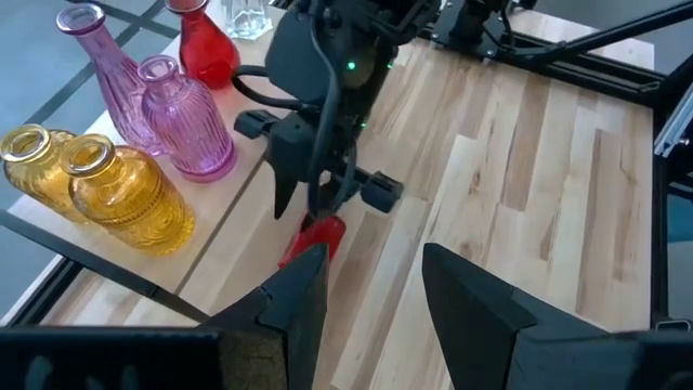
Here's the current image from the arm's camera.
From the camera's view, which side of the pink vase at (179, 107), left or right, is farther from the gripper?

Left.

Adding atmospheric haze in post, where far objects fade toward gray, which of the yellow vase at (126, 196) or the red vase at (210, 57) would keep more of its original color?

The yellow vase.

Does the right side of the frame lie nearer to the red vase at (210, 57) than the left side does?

No.

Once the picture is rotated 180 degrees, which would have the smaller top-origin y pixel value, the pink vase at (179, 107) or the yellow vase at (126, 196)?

The yellow vase.

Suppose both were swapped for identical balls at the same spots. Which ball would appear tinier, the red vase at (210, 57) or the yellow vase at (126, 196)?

The red vase.

